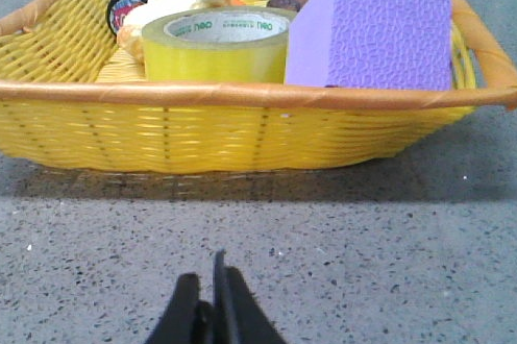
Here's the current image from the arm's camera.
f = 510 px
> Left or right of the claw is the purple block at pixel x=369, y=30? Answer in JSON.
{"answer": "right"}
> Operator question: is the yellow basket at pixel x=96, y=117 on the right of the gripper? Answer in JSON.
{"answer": false}
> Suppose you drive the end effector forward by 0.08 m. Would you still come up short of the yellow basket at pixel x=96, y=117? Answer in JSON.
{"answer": true}
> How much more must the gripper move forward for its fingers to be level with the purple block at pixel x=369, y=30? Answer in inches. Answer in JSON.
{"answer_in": 5.8}
